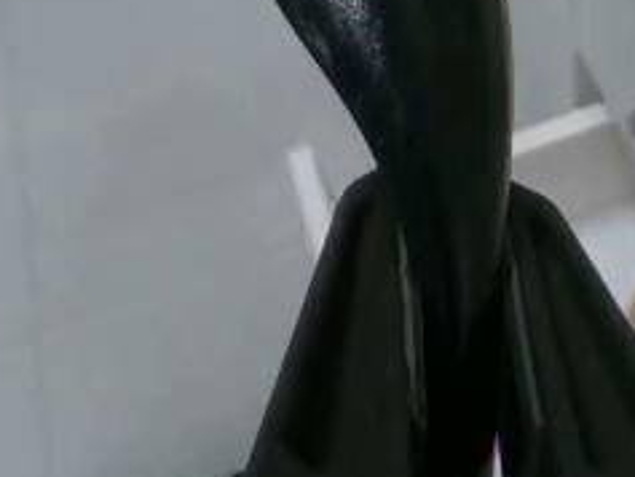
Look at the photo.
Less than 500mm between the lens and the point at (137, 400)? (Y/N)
N.
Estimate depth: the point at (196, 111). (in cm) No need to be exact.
Approx. 139cm.
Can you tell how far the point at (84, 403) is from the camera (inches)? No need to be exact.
Approx. 49in.
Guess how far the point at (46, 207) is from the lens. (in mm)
Approx. 1402mm.
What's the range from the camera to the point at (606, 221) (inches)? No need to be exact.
Approx. 27in.
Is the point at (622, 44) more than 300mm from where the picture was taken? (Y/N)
Y.
